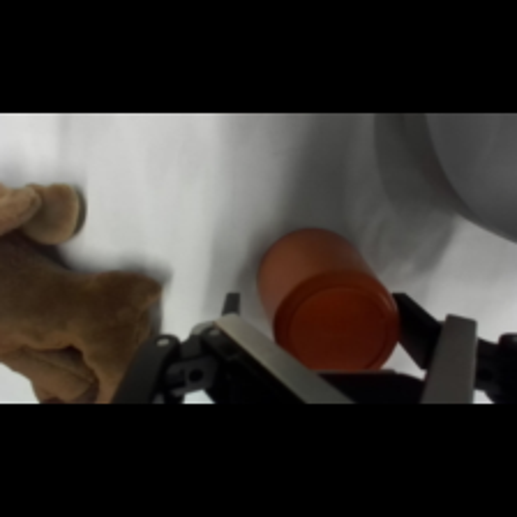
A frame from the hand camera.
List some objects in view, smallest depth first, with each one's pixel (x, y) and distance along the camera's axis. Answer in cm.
orange cup: [321, 301]; 13.3 cm
brown stuffed toy: [75, 335]; 16.4 cm
gray round bowl: [476, 153]; 17.8 cm

